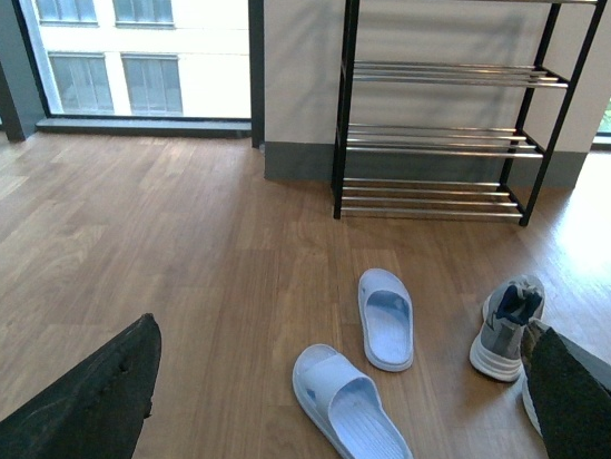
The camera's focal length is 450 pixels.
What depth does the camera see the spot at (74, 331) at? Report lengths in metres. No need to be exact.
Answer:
Roughly 0.78 metres.
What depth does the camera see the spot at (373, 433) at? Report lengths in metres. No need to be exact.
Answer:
Roughly 0.60 metres.
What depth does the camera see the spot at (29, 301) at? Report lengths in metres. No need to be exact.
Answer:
Roughly 0.85 metres.
